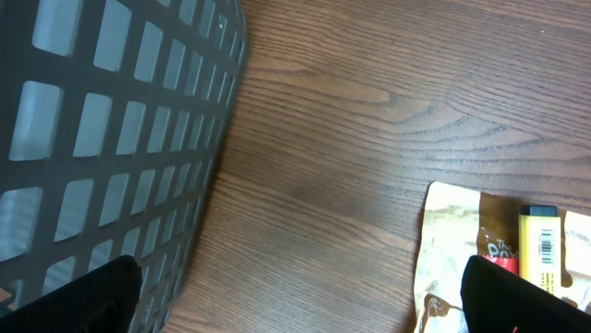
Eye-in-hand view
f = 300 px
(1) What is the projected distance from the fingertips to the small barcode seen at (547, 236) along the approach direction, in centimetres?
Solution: Around 10.5 cm forward.
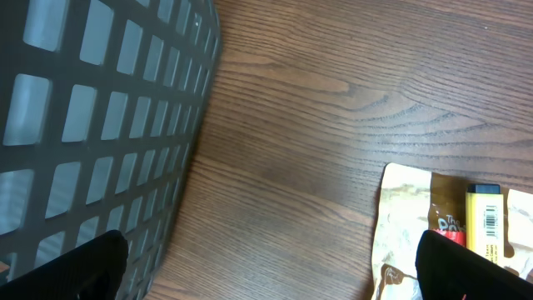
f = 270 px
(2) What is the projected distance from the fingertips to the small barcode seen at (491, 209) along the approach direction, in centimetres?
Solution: Around 10.9 cm forward.
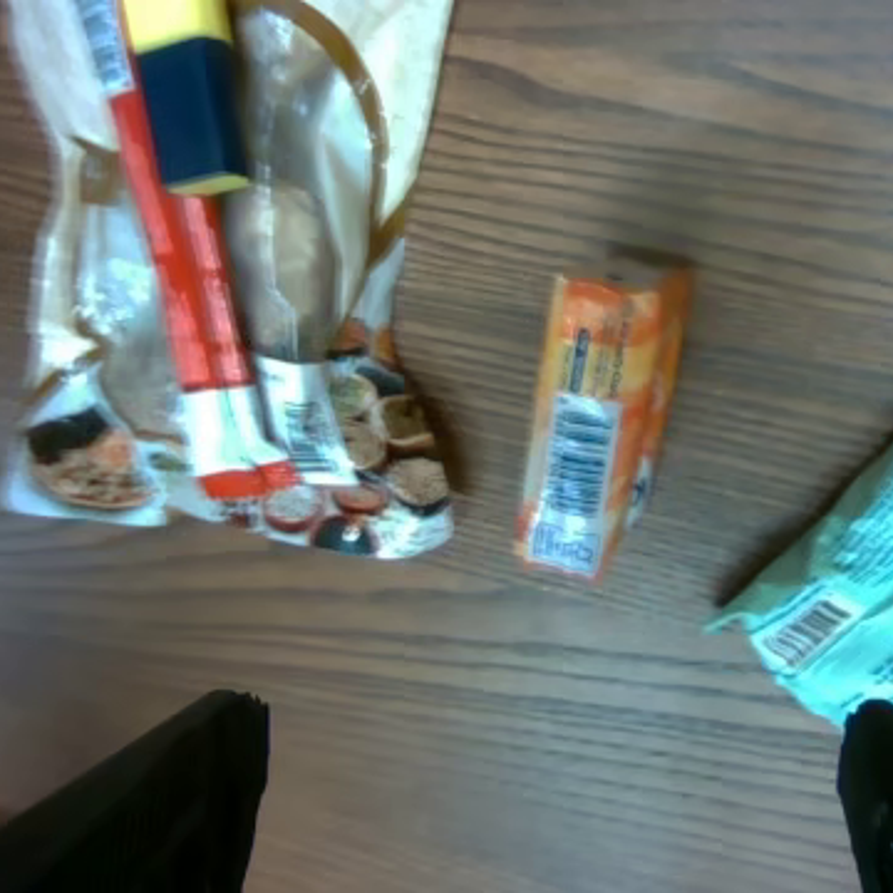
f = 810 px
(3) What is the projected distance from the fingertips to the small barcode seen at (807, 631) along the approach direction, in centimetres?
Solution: Around 11.0 cm forward.
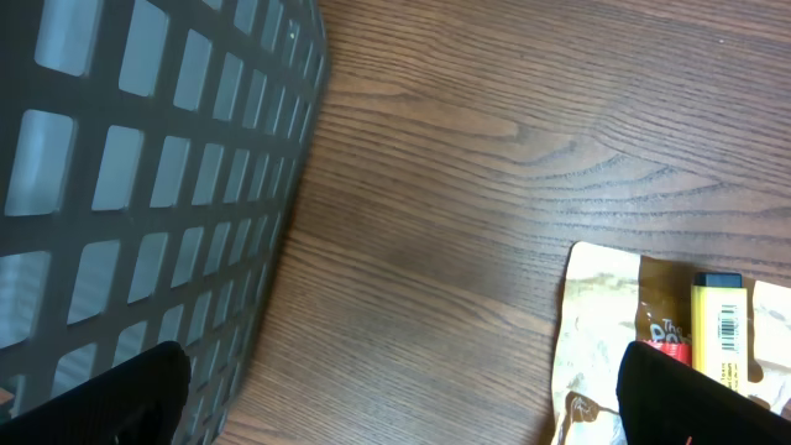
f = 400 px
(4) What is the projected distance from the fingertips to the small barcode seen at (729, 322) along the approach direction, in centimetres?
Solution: Around 10.6 cm forward.
